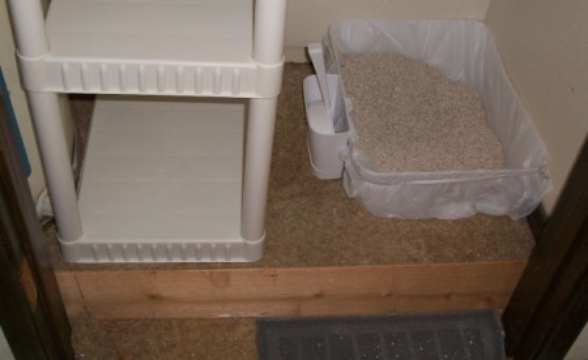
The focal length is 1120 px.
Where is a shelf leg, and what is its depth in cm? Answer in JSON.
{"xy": [56, 163], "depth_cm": 183.7}
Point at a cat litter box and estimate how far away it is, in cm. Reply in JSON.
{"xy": [433, 184], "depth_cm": 207.2}
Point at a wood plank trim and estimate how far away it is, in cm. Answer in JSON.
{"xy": [288, 292], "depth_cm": 207.9}
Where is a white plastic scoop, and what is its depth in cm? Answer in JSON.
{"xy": [322, 80], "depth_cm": 217.1}
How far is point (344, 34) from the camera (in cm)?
238.3
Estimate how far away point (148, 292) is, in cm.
205.1
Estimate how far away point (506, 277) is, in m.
2.099
